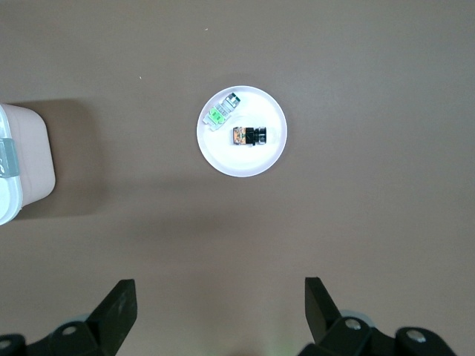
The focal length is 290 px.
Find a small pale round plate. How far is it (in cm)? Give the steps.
Position in the image: (257, 110)
Edges: (241, 86), (241, 176)
Size in the image = 176 - 86 = 90 px
Real size ≈ 18.5 cm
Depth = focal length · real size / size in the image = 290 · 18.5 / 90 = 59.6 cm
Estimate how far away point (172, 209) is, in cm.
63.8
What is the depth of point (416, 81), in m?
0.572
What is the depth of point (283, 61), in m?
0.579
